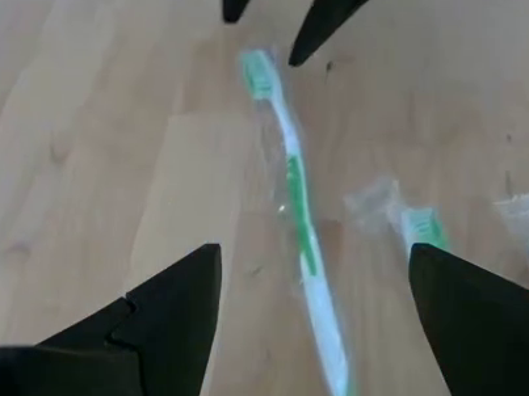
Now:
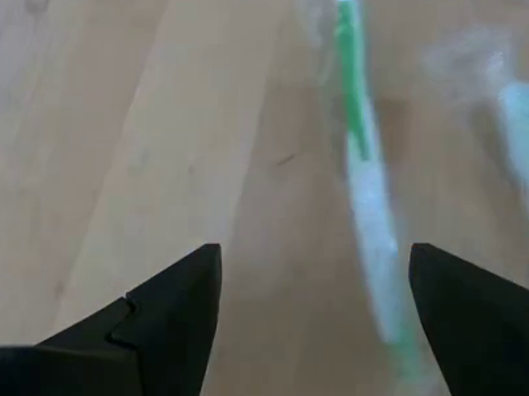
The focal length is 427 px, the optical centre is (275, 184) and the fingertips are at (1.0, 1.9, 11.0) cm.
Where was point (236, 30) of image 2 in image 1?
[214, 177]
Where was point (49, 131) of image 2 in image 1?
[74, 260]
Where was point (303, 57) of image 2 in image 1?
[264, 197]
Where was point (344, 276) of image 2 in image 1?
[305, 363]
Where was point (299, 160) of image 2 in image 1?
[265, 271]
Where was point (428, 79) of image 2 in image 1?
[352, 212]
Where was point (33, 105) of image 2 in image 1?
[60, 239]
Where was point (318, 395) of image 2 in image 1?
out of view
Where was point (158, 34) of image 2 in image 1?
[154, 178]
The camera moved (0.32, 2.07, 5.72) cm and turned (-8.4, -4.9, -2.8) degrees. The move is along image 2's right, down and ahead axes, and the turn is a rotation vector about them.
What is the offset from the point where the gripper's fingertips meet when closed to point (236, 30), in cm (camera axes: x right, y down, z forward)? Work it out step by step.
In image 1: (214, 177)
Lens distortion: small
With the camera's turn undone = (214, 177) rotated by (8.4, 4.9, 2.8) degrees = (252, 112)
Shift in y = 112 - 30 = 82 px
Pixels from centre = 112 - 184 = -72 px
Depth = (focal length * move down - pixels from centre * move ahead) / shift = (427 * 2.07 - (-72) * 5.72) / 82 = (883.89 - (-411.84)) / 82 = 1295.73 / 82 = 15.8 cm
Right of the camera = (x - centre x) * depth / focal length = (236 - 275) * 15.8 / 427 = -1.4 cm
Down from the camera = (y - centre y) * depth / focal length = (30 - 184) * 15.8 / 427 = -5.7 cm
From the fingertips = (right, down, depth) - fingertips = (-1.4, -5.7, 15.8) - (1.0, 1.9, 11.0) = (-2.4, -7.6, 4.8) cm
Is that point where the fingertips would close? no
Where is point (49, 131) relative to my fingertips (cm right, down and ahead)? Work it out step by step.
In image 1: (74, 260)
Lens distortion: small
With the camera's turn undone = (74, 260) rotated by (8.4, 4.9, 2.8) degrees = (118, 187)
Shift in x = 118 - 49 = 69 px
Pixels from centre = 118 - 275 = -157 px
Depth = (focal length * move right - pixels from centre * move ahead) / shift = (427 * 0.32 - (-157) * 5.72) / 69 = (136.64 - (-898.04)) / 69 = 1034.68 / 69 = 15.0 cm
Right of the camera = (x - centre x) * depth / focal length = (49 - 275) * 15.0 / 427 = -7.9 cm
Down from the camera = (y - centre y) * depth / focal length = (131 - 184) * 15.0 / 427 = -1.9 cm
From the fingertips = (right, down, depth) - fingertips = (-7.9, -1.9, 15.0) - (1.0, 1.9, 11.0) = (-8.9, -3.8, 4.0) cm
Is that point where the fingertips would close? no
